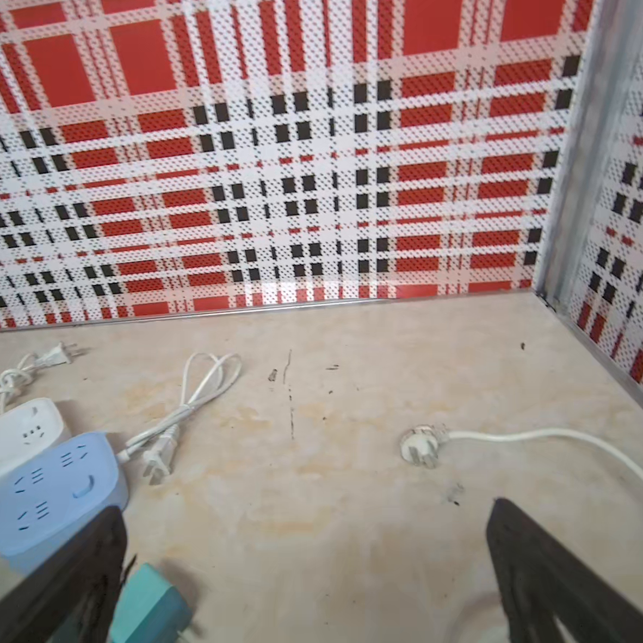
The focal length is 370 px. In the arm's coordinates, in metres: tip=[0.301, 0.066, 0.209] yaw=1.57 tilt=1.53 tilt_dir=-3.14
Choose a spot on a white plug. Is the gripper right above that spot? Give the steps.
White plug: pixel (421, 446)
Going straight down, the gripper lands: below the picture
Gap right in the picture ≈ 0.091 m
Gap up in the picture ≈ 0.171 m
Picture right, in the arm's axes = (cos(yaw), sin(yaw)) = (cos(1.57), sin(1.57)) = (0.001, 1.000)
Picture up, in the arm's axes = (-sin(yaw), cos(yaw)) = (-1.000, 0.001)
Move = gap right × picture right + gap up × picture up = 0.091 × (0.001, 1.000) + 0.171 × (-1.000, 0.001) = (-0.171, 0.091) m
Goal = tip + move = (0.301, 0.066) + (-0.171, 0.091) = (0.130, 0.157) m
Distance to move = √((-0.171)² + 0.091²) = 0.194 m
Lined up (within 0.02 m)? 0.194 ≥ 0.02, so no
